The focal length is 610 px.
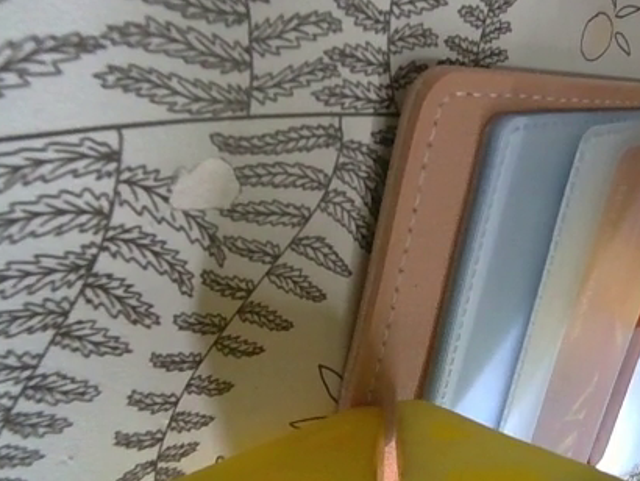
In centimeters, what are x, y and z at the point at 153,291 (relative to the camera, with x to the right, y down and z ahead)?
(-1.8, 0.5, 6.7)

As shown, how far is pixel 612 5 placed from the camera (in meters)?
0.091

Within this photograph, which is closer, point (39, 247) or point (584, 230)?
point (39, 247)

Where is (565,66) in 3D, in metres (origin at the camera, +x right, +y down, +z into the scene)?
(0.039, -0.027, 0.091)

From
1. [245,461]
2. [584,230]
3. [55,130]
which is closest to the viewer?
[55,130]

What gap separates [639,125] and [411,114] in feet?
0.164

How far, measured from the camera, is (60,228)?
59 mm

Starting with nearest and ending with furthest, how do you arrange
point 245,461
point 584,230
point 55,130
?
1. point 55,130
2. point 245,461
3. point 584,230

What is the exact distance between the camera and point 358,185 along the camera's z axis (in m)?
0.077

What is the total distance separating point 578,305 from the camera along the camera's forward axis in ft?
0.358

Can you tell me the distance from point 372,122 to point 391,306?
2.6 centimetres

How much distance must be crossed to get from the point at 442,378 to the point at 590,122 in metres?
0.046

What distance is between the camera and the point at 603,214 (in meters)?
0.102

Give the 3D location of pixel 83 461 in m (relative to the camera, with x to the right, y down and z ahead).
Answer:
(-0.026, 0.024, 0.071)

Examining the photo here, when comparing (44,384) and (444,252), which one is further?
(444,252)

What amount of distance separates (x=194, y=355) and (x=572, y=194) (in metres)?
0.062

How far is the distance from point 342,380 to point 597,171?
0.173 feet

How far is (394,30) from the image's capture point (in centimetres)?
7.0

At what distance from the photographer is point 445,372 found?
0.094 metres

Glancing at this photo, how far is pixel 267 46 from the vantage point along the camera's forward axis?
0.205 ft

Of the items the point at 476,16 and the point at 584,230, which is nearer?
the point at 476,16

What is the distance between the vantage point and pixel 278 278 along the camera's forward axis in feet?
0.250
